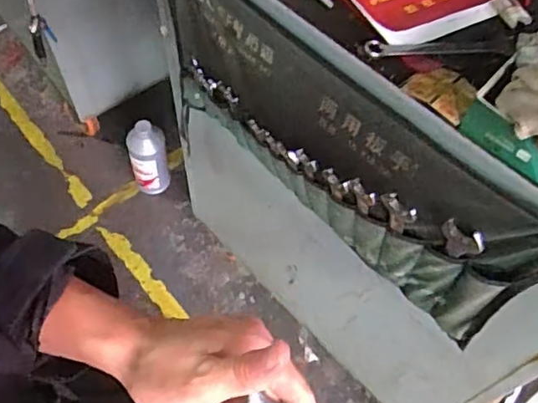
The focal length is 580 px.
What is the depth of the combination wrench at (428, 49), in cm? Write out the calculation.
Edge pixels: (361, 49), (514, 49)
Real size parallel to the image plane ≈ 16.0 cm
Size in pixels = 514 − 361 = 153 px
Depth = focal length × real size ÷ size in pixels = 580 × 16.0 ÷ 153 = 60.7 cm
